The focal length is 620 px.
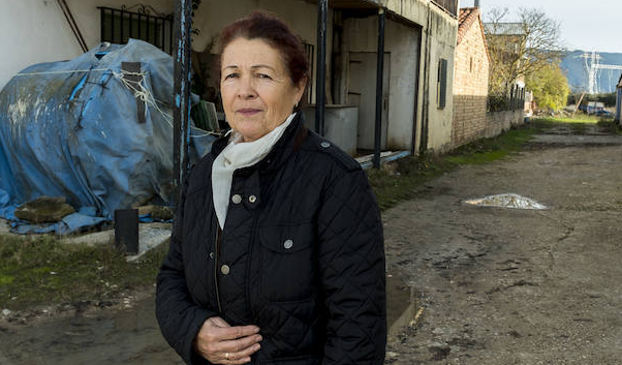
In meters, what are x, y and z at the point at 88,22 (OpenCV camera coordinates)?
(-2.79, -2.01, 7.88)

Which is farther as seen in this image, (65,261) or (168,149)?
(168,149)

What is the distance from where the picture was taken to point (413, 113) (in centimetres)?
1352

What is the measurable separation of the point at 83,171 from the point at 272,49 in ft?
16.8

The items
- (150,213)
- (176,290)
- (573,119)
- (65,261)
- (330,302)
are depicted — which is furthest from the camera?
(573,119)

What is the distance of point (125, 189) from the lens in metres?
6.29

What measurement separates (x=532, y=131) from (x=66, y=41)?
24.5 meters

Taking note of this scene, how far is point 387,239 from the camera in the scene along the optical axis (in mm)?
6574

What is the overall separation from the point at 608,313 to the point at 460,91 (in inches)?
535

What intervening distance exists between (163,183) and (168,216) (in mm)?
435

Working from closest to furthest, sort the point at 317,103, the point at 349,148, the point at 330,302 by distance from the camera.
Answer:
the point at 330,302 < the point at 317,103 < the point at 349,148

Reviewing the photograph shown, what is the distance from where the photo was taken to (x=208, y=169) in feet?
5.88

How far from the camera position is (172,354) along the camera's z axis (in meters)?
3.64

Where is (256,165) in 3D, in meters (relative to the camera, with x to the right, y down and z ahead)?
(-0.14, -0.04, 1.63)

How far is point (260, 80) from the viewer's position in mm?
1699

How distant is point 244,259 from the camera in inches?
62.4

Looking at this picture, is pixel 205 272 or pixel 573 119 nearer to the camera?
pixel 205 272

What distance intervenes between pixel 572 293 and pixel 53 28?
6.38 meters

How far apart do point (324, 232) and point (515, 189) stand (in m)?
9.36

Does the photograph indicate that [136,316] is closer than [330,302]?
No

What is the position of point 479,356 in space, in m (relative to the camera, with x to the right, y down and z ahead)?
(1.00, 1.03, 3.61)

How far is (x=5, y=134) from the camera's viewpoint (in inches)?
258

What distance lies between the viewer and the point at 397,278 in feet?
17.0
